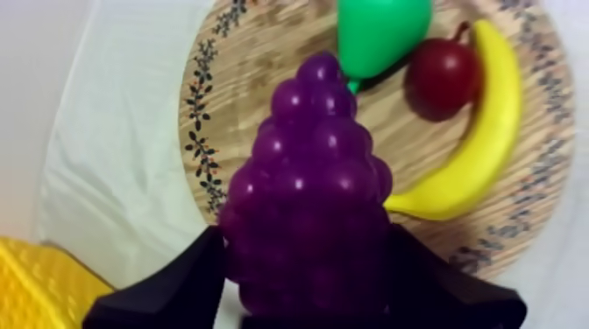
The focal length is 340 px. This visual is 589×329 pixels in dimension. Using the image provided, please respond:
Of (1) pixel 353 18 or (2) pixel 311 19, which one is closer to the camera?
(1) pixel 353 18

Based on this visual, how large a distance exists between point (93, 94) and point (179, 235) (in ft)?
0.676

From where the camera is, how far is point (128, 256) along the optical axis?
321 mm

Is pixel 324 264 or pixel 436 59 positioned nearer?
pixel 324 264

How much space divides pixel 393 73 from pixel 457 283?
0.195m

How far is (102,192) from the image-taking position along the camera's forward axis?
0.336m

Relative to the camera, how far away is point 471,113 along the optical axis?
223 millimetres

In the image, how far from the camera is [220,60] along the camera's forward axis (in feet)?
0.923

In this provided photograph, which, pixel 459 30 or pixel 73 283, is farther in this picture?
pixel 73 283

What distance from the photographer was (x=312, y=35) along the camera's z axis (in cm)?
26.3

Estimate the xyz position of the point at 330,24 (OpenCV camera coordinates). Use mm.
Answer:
(30, -117, 259)

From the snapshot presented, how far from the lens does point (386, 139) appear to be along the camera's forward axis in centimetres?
24.4

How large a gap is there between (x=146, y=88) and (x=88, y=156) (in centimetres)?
11.7

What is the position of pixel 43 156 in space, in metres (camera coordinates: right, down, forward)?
(-0.349, -0.015, 0.376)

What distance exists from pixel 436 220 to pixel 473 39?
0.131 meters

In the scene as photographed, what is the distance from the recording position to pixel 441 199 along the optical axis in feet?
0.664

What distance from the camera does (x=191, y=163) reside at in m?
0.285

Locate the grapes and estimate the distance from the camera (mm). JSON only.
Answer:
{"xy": [307, 209], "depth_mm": 112}
